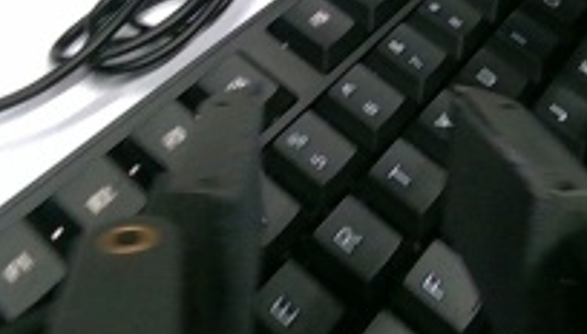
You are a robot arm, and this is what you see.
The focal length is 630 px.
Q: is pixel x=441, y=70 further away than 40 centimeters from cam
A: no
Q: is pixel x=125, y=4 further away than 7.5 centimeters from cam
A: yes
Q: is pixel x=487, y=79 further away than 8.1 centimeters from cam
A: yes
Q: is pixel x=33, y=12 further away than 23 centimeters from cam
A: no
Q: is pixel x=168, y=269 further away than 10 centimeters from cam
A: no
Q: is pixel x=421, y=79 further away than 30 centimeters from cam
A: no
